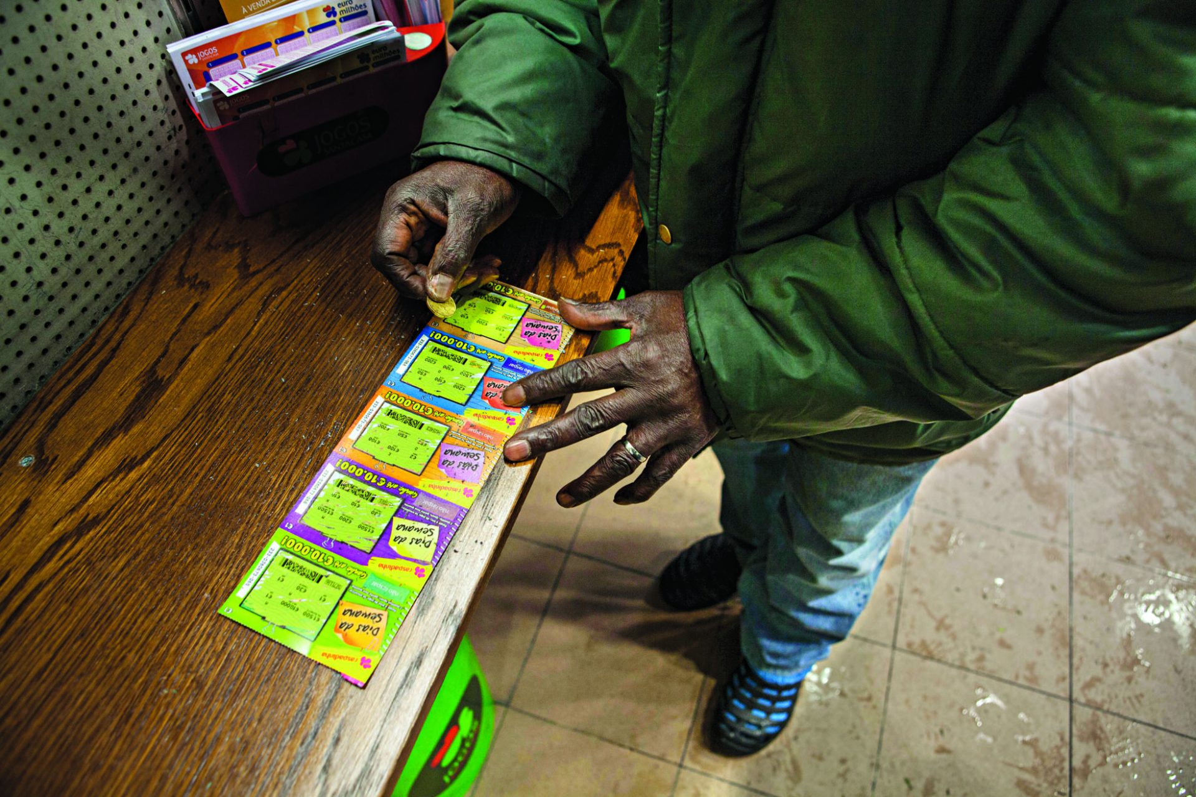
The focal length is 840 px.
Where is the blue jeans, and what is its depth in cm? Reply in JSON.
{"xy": [805, 546], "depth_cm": 126.6}
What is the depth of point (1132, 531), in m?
1.797
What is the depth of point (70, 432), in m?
0.870
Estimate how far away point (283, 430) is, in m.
0.875
